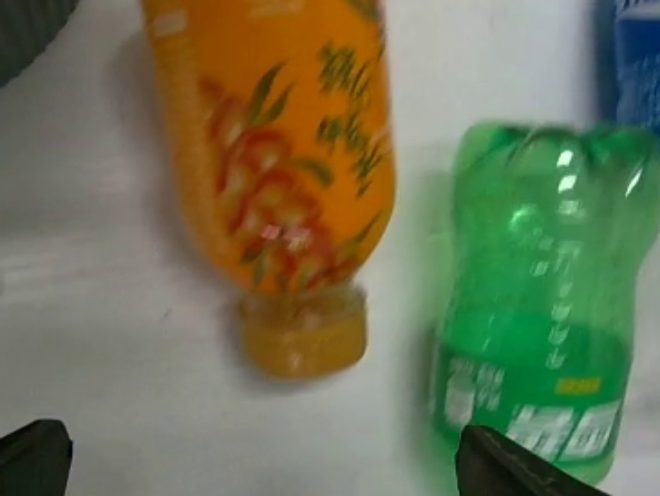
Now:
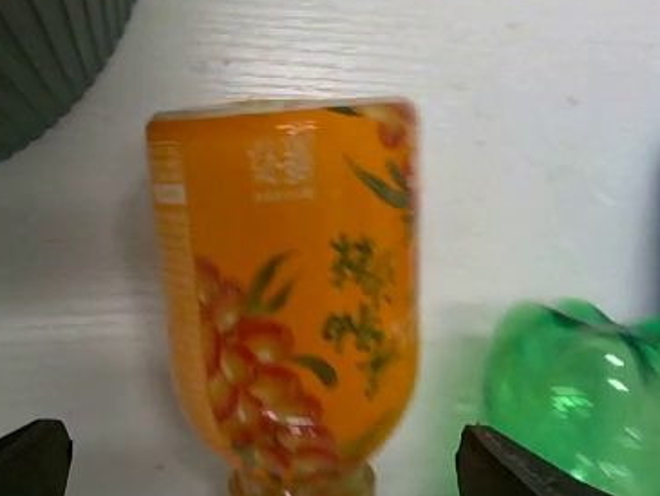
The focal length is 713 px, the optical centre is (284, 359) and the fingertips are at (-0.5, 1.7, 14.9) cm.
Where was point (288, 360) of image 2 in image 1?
[289, 163]
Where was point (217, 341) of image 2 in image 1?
[224, 155]
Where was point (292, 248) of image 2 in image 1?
[284, 60]
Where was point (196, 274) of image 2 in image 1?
[199, 96]
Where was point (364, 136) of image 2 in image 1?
out of view
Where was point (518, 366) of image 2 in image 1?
[481, 180]
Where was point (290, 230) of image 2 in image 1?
[282, 43]
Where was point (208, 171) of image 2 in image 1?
out of view
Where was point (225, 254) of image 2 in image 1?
[226, 71]
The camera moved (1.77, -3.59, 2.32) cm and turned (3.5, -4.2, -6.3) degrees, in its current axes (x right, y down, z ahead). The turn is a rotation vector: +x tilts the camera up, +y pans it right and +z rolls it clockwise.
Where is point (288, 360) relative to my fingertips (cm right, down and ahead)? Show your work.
In image 1: (289, 163)
Lens distortion: small
Corrected for the turn = (289, 163) rotated by (-3.5, 4.2, 6.3) degrees = (360, 213)
Parallax in y = 213 − 360 = -147 px
Pixels from centre = 213 − 359 = -146 px
Depth = (focal length × move down − pixels from centre × move ahead) ÷ parallax = (713 × (-3.59) − (-146) × 2.32) ÷ (-147) = (-2559.67 − (-338.72)) ÷ (-147) = -2220.95 ÷ (-147) = 15.1 cm
Right of the camera = (x − centre x) × depth ÷ focal length = (288 − 284) × 15.1 ÷ 713 = 0.1 cm
Down from the camera = (y − centre y) × depth ÷ focal length = (360 − 359) × 15.1 ÷ 713 = 0.0 cm
From the fingertips = (right, down, depth) − fingertips = (0.1, 0.0, 15.1) − (-0.5, 1.7, 14.9) = (0.6, -1.7, 0.2) cm
Between the fingers? maybe
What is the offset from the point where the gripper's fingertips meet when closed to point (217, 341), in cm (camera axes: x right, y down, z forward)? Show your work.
In image 1: (224, 155)
Lens distortion: small
Corrected for the turn = (224, 155) rotated by (-3.5, 4.2, 6.3) degrees = (297, 199)
Parallax in y = 199 − 341 = -142 px
Pixels from centre = 199 − 359 = -160 px
Depth = (focal length × move down − pixels from centre × move ahead) ÷ parallax = (713 × (-3.59) − (-160) × 2.32) ÷ (-142) = (-2559.67 − (-371.2)) ÷ (-142) = -2188.47 ÷ (-142) = 15.4 cm
Right of the camera = (x − centre x) × depth ÷ focal length = (217 − 284) × 15.4 ÷ 713 = -1.4 cm
Down from the camera = (y − centre y) × depth ÷ focal length = (341 − 359) × 15.4 ÷ 713 = -0.4 cm
From the fingertips = (right, down, depth) − fingertips = (-1.4, -0.4, 15.4) − (-0.5, 1.7, 14.9) = (-0.9, -2.1, 0.5) cm
Between the fingers? no
